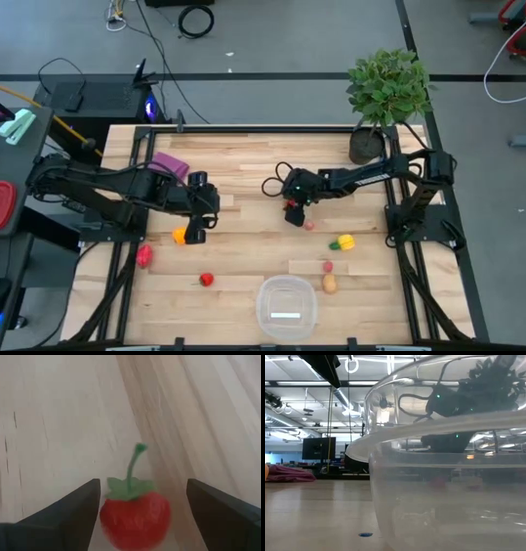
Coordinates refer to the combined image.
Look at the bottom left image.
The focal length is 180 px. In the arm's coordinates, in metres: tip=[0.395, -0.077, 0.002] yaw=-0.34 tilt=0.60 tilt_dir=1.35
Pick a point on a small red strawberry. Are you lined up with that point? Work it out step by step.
Small red strawberry: at (133, 515)
Where the gripper would land if it went straight down: (146, 483)
Offset right in the picture ≈ -0.007 m
Offset up in the picture ≈ -0.017 m
Picture right, in the arm's axes = (cos(yaw), sin(yaw)) = (cos(-0.34), sin(-0.34)) = (0.943, -0.333)
Picture up, in the arm's axes = (-sin(yaw), cos(yaw)) = (0.333, 0.943)
Move = offset right × picture right + offset up × picture up = -0.007 × (0.943, -0.333) + (-0.017) × (0.333, 0.943) = (-0.012, -0.014) m
New position = tip + move = (0.395, -0.077) + (-0.012, -0.014) = (0.383, -0.091) m
Distance to move = √((-0.012)² + (-0.014)²) = 0.018 m
Lined up (within 0.02 m)? 0.018 < 0.02, so yes
